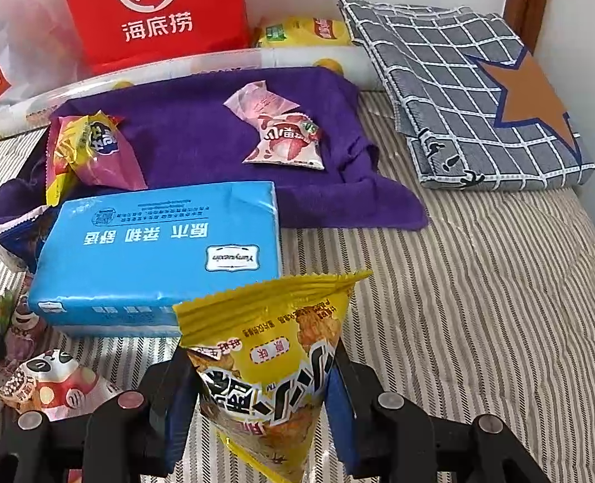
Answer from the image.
What's the depth to the purple towel at (198, 132)? (in centimetres) Round it.
Answer:
Roughly 33cm.
Determine the additional camera distance of the pink-and-yellow bag at (87, 149) over the blue tissue pack at (165, 249). (in centimetres) Round it.
Answer:
About 7cm.
At what distance from the camera does the yellow snack bag at (271, 343) appear? (in centimetres) Round it.
Answer:
I'd say 8cm.
How far is the yellow snack bag at (271, 343) to the purple towel at (198, 132)? (in centimetres) Round it.
Answer:
It comes to 30cm.
How far is the spot at (122, 329) from me, looking through this camera? (in centimetres) Round it.
Answer:
It's roughly 19cm from the lens.
How far apart are the pink-and-yellow bag at (87, 149) and the spot at (34, 25) in real space, point to point? (in centimetres) Round it.
Answer:
29cm or so.
How far apart are the blue tissue pack at (165, 249) and the folded checked cloth at (465, 93) in real space, point to point? (in centimetres) Round it.
Answer:
I get 35cm.
If you measured from the camera, would the spot at (25, 325) or the folded checked cloth at (465, 93) be closer?
Answer:
the spot at (25, 325)
